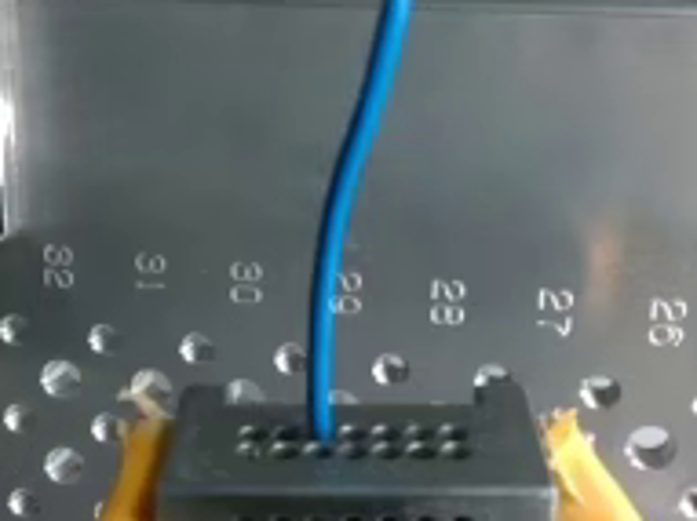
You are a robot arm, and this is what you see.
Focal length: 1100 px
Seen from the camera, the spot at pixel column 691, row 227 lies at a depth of 196 mm.
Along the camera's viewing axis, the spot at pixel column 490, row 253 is 204 mm out.
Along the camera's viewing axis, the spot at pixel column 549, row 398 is 209 mm out.
